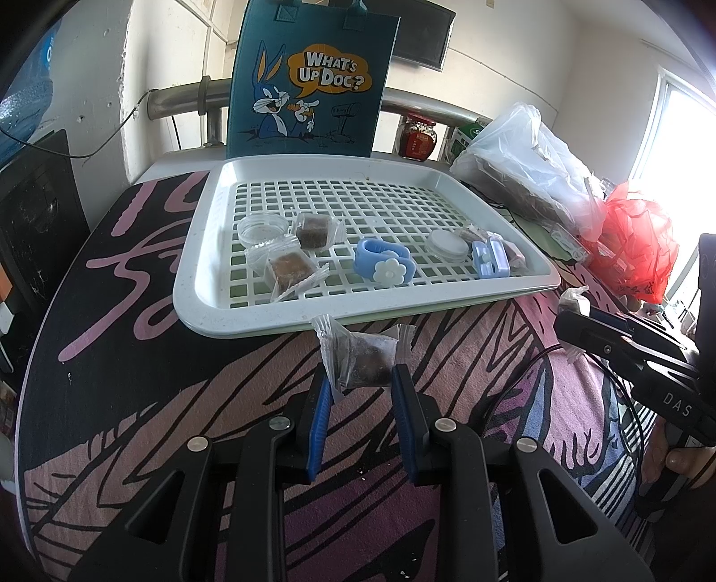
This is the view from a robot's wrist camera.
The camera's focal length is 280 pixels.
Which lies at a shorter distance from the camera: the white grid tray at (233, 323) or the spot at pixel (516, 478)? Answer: spot at pixel (516, 478)
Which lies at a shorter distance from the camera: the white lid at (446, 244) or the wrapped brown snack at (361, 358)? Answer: wrapped brown snack
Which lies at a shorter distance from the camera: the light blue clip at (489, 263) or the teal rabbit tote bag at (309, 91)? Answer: light blue clip
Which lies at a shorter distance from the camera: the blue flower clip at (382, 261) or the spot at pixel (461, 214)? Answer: blue flower clip at (382, 261)
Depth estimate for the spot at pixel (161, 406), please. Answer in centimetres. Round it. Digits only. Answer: 11
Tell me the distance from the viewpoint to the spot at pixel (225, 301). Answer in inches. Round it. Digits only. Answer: 6
